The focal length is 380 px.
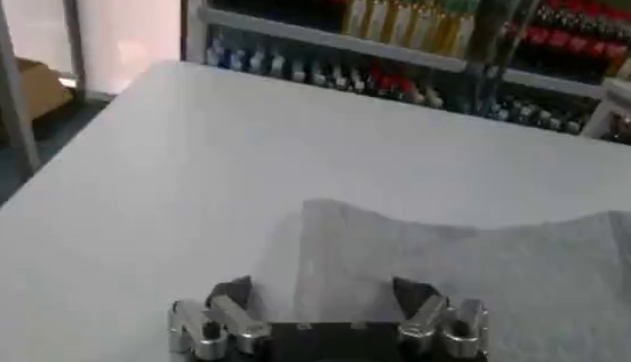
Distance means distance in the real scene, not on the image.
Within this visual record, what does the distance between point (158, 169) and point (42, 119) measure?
1.825m

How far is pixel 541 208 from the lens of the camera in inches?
15.75

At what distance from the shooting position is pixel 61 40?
1.752 meters

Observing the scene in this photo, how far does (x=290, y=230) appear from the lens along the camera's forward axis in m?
0.285

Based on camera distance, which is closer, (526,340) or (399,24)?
(526,340)

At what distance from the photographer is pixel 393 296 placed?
244 millimetres

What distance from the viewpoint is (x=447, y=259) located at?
28.6 centimetres

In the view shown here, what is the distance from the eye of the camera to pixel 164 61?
0.516m

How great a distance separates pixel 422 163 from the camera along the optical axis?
0.425m

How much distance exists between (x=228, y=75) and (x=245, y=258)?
339 mm

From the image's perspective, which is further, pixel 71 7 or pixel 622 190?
pixel 71 7

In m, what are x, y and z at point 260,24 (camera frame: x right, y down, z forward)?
(-0.173, -0.484, 1.180)

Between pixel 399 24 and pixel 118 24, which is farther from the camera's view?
pixel 118 24

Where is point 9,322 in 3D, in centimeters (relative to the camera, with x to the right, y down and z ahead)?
(-15.3, 7.1, 17.9)

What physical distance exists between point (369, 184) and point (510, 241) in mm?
130

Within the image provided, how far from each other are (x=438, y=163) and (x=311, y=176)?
164 millimetres

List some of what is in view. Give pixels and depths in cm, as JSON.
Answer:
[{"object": "grey cloth", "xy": [472, 279], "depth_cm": 27.3}]

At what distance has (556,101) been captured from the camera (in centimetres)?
158.9
